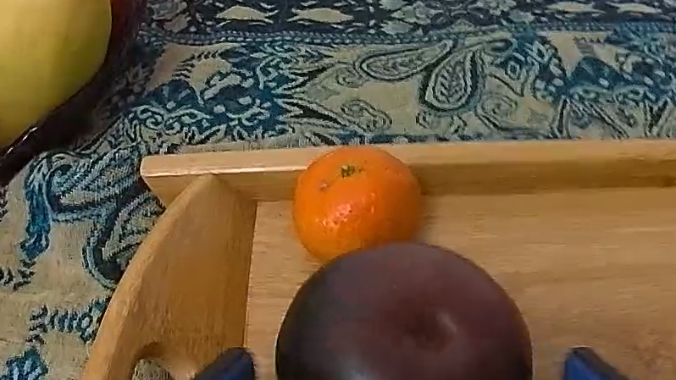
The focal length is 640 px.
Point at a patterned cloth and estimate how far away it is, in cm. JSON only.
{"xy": [501, 69], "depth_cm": 31.6}
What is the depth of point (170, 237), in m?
0.186
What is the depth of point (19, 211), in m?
0.237
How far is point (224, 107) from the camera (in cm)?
28.9
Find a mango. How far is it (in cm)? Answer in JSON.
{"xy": [36, 44], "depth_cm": 22.9}
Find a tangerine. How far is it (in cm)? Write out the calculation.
Position in the image: (357, 202)
Opposite edges: (292, 215), (419, 181)
Size in the image = sqrt((419 - 292)^2 + (215 - 181)^2) = 131 px
Real size ≈ 4.2 cm
Depth = focal length * real size / size in the image = 640 * 4.2 / 131 = 20.5 cm
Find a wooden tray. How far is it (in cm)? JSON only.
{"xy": [671, 298], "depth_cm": 20.5}
